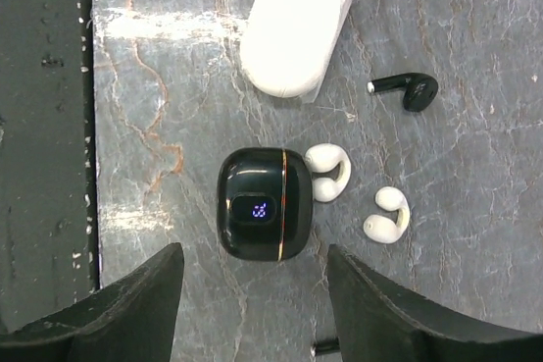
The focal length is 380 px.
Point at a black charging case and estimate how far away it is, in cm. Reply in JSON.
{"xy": [265, 181], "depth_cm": 16.8}
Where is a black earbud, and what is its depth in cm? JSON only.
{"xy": [421, 85], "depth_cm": 17.8}
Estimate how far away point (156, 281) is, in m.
0.11
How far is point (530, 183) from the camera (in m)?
0.20
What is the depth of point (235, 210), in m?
0.17
